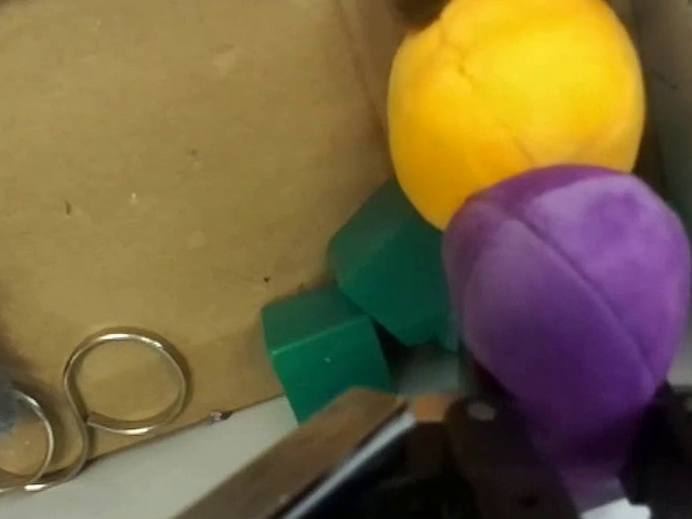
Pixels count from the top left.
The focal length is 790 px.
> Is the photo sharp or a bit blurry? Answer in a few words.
A bit blurry
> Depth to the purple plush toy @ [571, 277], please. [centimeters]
12.6 centimetres
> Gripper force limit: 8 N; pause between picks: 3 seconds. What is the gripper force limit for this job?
8 N
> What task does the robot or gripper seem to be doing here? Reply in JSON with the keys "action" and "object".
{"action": "picking up or placing", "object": "purple soft toy"}
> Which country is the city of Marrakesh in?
Marrakesh is in Morocco.
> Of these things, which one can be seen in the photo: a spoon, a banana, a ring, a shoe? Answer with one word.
Ring
